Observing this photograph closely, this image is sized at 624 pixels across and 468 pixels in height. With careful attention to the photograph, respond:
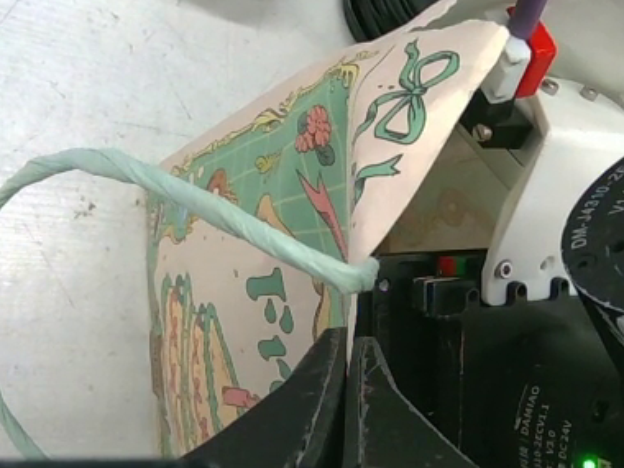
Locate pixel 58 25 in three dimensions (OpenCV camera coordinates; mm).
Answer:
(-131, -108, 353)

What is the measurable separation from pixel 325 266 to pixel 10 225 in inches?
9.16

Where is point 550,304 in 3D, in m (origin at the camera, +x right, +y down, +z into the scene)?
(0.074, 0.022, 0.194)

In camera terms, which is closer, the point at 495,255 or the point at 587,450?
the point at 587,450

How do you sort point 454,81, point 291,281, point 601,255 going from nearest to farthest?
point 601,255, point 454,81, point 291,281

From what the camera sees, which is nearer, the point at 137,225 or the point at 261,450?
the point at 261,450

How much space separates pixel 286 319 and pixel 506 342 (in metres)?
0.066

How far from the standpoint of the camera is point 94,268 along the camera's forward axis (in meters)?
0.347

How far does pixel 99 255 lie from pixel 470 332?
0.757 ft

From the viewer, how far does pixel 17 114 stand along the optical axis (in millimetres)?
339

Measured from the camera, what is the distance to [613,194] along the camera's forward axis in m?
0.116

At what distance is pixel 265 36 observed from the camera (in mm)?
409

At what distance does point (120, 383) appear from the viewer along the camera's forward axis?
1.139ft

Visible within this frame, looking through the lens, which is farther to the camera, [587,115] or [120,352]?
[120,352]

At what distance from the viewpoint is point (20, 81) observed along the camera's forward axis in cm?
34.1

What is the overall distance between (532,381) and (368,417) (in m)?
0.099

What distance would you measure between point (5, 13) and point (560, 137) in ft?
0.947

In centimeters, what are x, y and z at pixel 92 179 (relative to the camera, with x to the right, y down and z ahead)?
(-11.4, -2.8, 35.3)

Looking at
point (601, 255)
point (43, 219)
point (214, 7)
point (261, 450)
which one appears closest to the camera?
point (261, 450)

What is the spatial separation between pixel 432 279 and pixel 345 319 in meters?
0.033

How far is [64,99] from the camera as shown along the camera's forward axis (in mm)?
350

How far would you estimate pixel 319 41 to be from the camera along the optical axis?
42.6 cm

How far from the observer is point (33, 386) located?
1.077 ft
